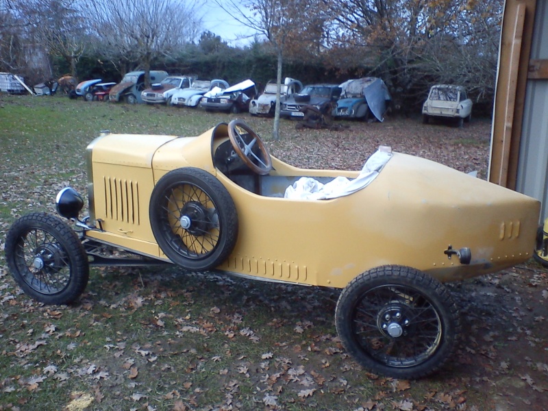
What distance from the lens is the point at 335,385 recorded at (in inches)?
137

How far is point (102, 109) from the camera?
66.6 ft

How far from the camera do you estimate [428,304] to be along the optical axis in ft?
11.2

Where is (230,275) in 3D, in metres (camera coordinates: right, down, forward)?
(-0.36, 0.58, 4.07)

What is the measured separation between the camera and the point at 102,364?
370cm

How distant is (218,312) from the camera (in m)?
4.49

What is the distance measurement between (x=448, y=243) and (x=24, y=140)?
41.6 feet

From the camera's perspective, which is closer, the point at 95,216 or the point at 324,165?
the point at 95,216

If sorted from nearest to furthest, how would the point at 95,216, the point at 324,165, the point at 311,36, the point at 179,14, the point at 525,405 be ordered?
the point at 525,405, the point at 95,216, the point at 324,165, the point at 311,36, the point at 179,14

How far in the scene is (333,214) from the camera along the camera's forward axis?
3547 millimetres

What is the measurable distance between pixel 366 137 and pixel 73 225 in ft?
37.5

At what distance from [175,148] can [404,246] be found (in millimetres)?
2145

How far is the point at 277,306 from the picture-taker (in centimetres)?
461

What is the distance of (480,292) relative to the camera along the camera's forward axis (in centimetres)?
485

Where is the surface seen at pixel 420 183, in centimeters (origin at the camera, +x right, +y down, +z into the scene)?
(105, -15, 348)

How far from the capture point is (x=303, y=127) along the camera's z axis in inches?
682

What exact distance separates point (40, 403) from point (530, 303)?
423 cm

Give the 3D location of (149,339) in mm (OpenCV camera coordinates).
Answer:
(-1033, 1112, 4043)

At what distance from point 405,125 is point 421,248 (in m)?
17.7

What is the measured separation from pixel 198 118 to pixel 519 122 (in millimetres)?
14667

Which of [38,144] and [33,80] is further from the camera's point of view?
[33,80]

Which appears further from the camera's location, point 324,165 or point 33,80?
point 33,80

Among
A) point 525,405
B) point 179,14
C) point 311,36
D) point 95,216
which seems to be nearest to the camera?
point 525,405
